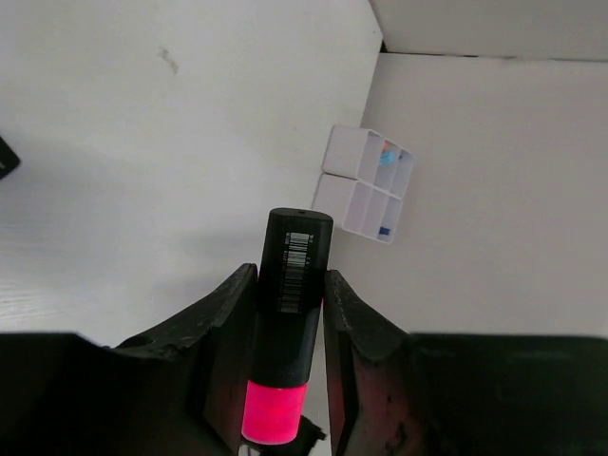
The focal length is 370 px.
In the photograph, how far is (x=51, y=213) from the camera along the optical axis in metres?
0.280

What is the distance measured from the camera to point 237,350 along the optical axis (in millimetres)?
98

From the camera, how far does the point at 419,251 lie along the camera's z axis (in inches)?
32.34

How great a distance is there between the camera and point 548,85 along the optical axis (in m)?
0.730

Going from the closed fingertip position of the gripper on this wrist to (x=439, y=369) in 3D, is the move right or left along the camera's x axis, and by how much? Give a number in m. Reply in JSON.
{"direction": "right", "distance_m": 0.018}

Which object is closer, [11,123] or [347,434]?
[347,434]

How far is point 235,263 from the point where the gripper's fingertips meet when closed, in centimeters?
38.7

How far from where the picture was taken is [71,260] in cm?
30.4

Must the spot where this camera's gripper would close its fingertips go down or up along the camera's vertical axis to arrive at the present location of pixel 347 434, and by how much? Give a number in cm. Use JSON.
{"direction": "down", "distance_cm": 2.3}

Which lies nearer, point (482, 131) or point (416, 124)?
point (482, 131)

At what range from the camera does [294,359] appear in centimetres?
14.7

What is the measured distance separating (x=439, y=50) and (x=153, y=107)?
70.1cm

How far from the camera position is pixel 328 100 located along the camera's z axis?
659 mm

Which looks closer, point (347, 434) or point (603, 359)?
point (603, 359)

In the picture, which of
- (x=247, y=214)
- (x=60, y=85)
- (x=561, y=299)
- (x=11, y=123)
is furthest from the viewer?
(x=561, y=299)

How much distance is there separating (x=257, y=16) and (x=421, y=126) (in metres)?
0.513

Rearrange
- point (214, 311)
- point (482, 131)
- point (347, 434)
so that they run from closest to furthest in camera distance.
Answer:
1. point (347, 434)
2. point (214, 311)
3. point (482, 131)

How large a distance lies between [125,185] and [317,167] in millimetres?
409

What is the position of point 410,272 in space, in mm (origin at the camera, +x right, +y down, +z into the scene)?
(237, 90, 827)

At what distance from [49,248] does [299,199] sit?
16.69 inches

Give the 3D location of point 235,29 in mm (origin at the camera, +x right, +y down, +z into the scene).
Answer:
(-75, -220, 404)

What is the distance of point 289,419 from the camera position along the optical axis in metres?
0.159

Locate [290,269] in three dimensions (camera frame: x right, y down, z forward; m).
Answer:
(-0.005, 0.014, 0.140)

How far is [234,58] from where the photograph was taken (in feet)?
1.361

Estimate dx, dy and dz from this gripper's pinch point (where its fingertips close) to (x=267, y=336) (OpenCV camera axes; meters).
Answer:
(-0.008, 0.024, -0.005)

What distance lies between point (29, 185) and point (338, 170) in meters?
0.507

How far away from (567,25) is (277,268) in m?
0.744
